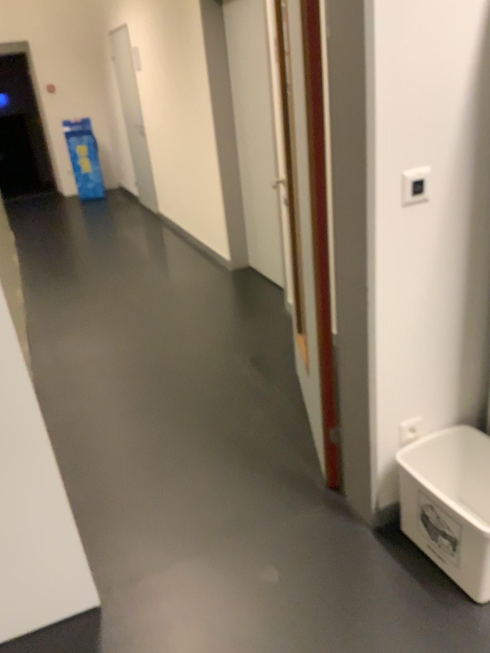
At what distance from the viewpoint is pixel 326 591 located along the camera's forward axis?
168cm

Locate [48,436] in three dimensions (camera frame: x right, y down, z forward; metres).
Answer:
(-0.90, 0.54, 2.55)

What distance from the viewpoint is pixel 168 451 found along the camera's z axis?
2.39 meters

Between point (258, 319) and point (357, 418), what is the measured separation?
1.84 metres

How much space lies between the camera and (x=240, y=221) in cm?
435

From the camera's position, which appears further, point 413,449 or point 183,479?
point 183,479

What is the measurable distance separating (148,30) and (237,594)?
4.82 meters

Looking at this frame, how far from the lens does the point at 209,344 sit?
10.8 ft

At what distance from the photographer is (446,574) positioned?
1653 mm

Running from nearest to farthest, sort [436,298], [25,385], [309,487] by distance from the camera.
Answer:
[25,385]
[436,298]
[309,487]

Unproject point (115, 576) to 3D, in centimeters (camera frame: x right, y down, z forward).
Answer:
(-42, 84, 181)

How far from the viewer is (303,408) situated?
2.55m

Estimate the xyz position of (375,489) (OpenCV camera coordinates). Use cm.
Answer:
(44, 57, 184)

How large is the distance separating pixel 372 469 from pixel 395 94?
3.74 ft

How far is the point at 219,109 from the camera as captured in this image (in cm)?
402

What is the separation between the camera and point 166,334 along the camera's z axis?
11.4 feet

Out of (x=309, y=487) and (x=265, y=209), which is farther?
(x=265, y=209)

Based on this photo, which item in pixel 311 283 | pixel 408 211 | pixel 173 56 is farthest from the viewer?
pixel 173 56

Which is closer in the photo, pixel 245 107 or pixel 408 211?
pixel 408 211

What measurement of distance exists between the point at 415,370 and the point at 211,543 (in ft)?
2.98

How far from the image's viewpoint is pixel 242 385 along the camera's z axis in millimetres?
2826

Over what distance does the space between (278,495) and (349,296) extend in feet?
2.92

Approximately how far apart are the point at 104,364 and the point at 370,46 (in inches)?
92.1
